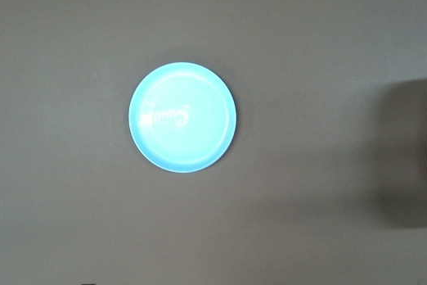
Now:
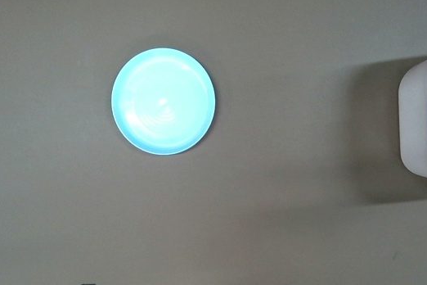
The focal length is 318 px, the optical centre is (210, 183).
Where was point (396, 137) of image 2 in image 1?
[426, 159]
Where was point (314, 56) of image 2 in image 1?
[342, 72]
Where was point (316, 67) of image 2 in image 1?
[344, 84]
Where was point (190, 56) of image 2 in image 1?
[210, 70]
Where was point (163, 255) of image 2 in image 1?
[178, 272]
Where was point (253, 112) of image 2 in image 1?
[275, 130]
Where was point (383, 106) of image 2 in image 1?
[413, 127]
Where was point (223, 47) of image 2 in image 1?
[246, 61]
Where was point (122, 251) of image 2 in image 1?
[136, 267]
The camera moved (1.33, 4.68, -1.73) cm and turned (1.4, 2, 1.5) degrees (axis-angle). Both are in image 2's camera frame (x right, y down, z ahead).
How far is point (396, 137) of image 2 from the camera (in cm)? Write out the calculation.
Match in image 1: (426, 159)
Lens distortion: small
Without the rotation = (426, 159) rotated by (-1.4, -2, -1.5) degrees = (409, 162)
Disparity in y = 162 - 137 = 25 px
Pixels from centre = 162 - 183 = -21 px
Depth = (focal length * move down - pixels from centre * move ahead) / disparity = (318 * 4.68 - (-21) * (-1.73)) / 25 = (1488.24 - 36.33) / 25 = 1451.91 / 25 = 58.1 cm
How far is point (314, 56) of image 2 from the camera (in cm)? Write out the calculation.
Match in image 1: (342, 72)
Lens distortion: small
Without the rotation = (342, 72) rotated by (-1.4, -2, -1.5) degrees = (325, 79)
Disparity in y = 79 - 56 = 23 px
Pixels from centre = 79 - 183 = -104 px
Depth = (focal length * move down - pixels from centre * move ahead) / disparity = (318 * 4.68 - (-104) * (-1.73)) / 23 = (1488.24 - 179.92) / 23 = 1308.32 / 23 = 56.9 cm
